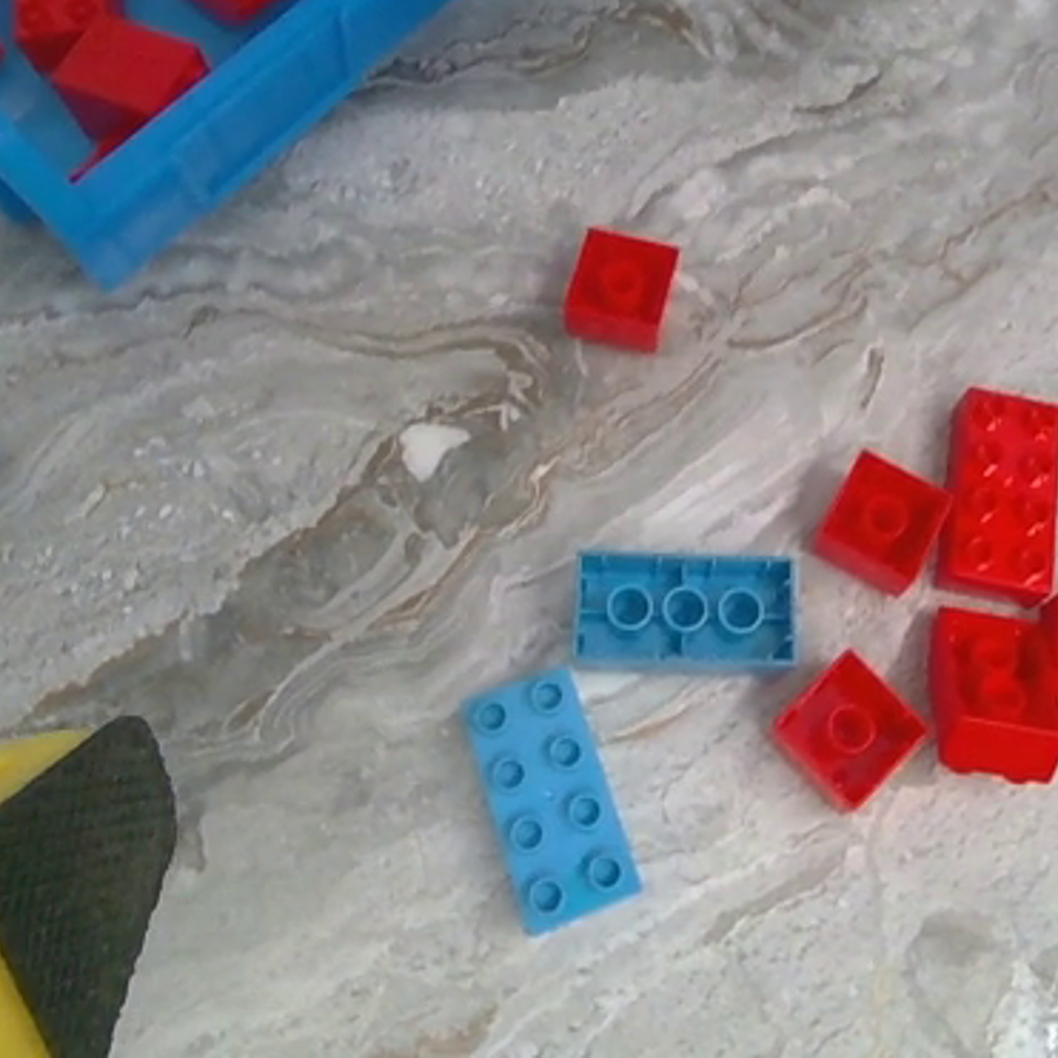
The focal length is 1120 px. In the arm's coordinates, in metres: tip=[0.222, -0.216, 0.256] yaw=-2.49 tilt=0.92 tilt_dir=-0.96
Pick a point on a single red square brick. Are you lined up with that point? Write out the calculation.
Single red square brick: at (620, 289)
Going straight down, the gripper lands at: (657, 899)
Offset right in the picture: about -0.015 m
Offset up in the picture: about 0.181 m
Picture right, in the arm's axes = (cos(yaw), sin(yaw)) = (cos(-2.49), sin(-2.49)) = (-0.795, -0.606)
Picture up, in the arm's axes = (-sin(yaw), cos(yaw)) = (0.606, -0.795)
Move = offset right * picture right + offset up * picture up = -0.015 * (-0.795, -0.606) + 0.181 * (0.606, -0.795) = (0.122, -0.135) m
Goal = tip + move = (0.222, -0.216) + (0.122, -0.135) = (0.344, -0.351) m
Length of the move = sqrt(0.122^2 + (-0.135)^2) = 0.182 m
Lined up (within 0.02 m)? 0.182 >= 0.02, so no
